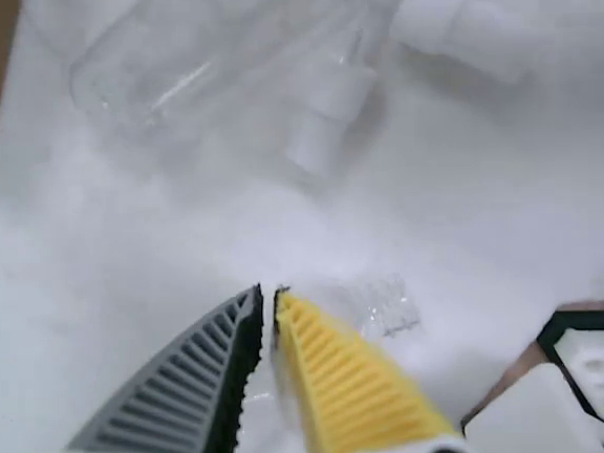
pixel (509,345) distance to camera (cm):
18.4
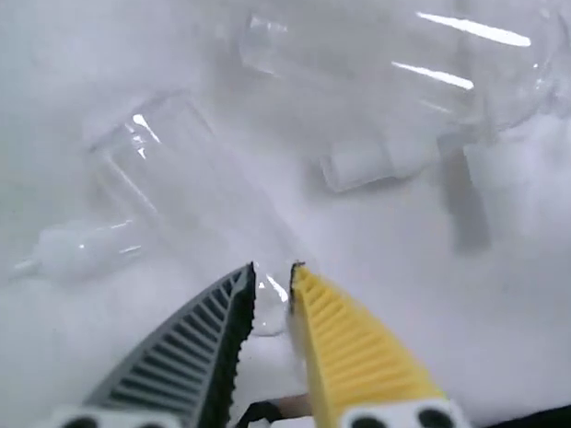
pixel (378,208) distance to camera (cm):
17.5
